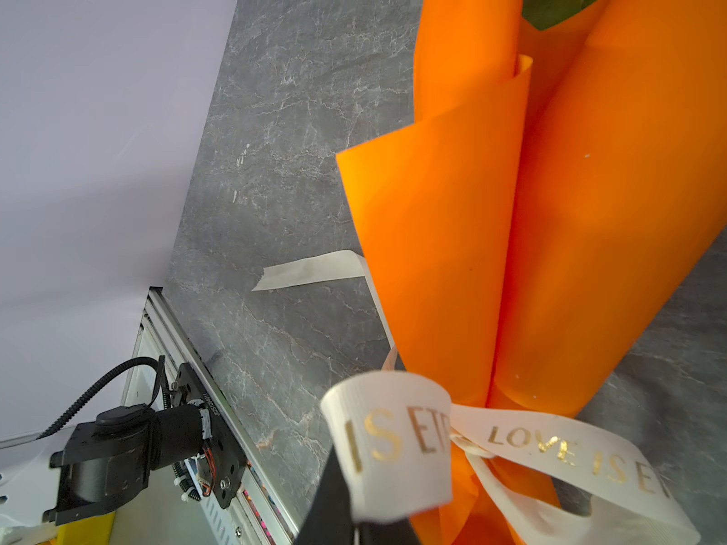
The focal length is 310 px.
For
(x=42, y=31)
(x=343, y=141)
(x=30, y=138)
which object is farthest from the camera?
(x=30, y=138)

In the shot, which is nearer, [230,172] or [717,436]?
[717,436]

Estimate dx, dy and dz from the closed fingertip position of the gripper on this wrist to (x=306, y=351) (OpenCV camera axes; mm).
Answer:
(-56, 28, 222)

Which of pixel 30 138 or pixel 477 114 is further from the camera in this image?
pixel 30 138

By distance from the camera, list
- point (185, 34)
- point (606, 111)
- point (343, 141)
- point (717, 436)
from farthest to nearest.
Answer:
point (185, 34) → point (343, 141) → point (717, 436) → point (606, 111)

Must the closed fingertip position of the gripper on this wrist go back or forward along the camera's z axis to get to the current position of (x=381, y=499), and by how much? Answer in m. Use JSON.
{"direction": "back", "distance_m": 0.033}

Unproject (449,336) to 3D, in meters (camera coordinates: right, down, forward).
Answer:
(0.032, 0.022, 0.117)

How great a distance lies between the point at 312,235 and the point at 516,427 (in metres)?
0.246

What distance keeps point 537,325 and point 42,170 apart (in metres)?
0.655

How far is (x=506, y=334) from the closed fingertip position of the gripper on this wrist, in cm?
7.6

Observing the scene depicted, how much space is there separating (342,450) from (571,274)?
10.0 centimetres

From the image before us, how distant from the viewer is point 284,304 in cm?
34.5

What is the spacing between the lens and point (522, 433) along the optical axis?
13.2 centimetres

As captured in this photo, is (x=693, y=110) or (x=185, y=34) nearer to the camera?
(x=693, y=110)

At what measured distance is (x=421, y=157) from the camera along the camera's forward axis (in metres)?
0.086

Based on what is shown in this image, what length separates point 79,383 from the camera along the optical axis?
59.2 centimetres

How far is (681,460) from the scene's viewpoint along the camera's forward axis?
153 mm

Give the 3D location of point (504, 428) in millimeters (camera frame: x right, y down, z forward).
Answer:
(60, 62, 135)

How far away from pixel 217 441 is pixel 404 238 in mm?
415

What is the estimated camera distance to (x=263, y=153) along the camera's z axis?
39.5cm

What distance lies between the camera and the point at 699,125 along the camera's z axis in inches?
3.76

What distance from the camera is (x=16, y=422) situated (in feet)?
1.796

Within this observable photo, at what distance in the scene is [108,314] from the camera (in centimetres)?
57.8

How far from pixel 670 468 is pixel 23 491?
472 millimetres

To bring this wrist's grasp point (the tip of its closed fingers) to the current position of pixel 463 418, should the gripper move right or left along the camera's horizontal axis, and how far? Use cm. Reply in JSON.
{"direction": "right", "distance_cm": 4.8}

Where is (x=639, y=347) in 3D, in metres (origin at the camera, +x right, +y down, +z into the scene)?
(0.144, 0.036, 0.164)

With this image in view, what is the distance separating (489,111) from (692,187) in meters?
0.070
